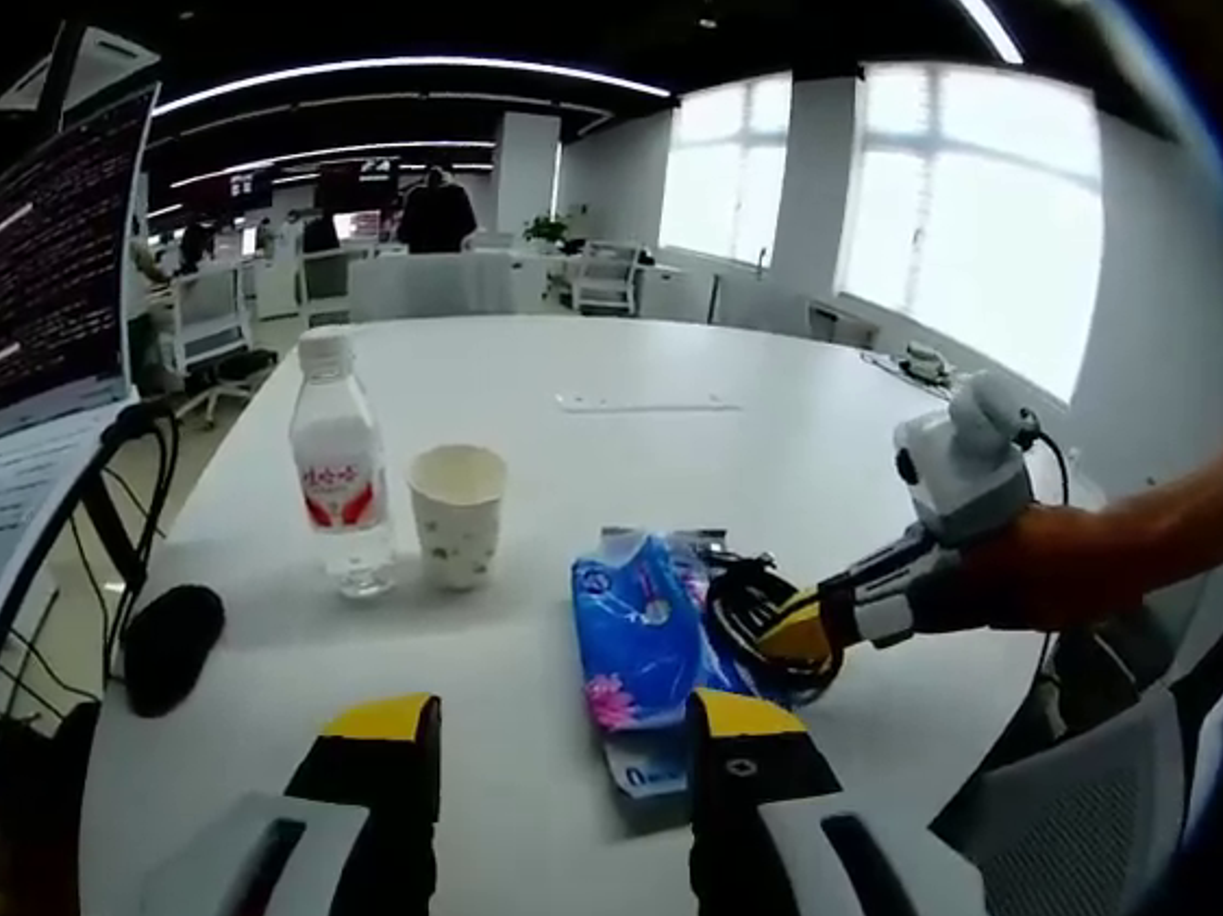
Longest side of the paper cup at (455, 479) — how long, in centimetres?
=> about 9.7 cm
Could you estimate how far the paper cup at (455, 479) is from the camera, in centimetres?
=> about 31.0 cm
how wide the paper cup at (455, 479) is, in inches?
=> about 2.1 in
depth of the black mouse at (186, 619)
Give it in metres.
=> about 0.219 m
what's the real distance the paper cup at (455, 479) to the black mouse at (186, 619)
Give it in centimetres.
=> about 21.8 cm
